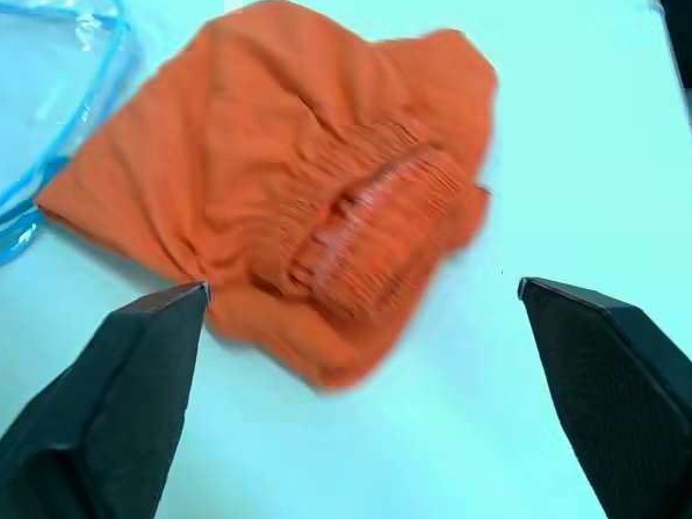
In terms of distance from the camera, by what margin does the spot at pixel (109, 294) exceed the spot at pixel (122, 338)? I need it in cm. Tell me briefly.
About 16.3 centimeters further away.
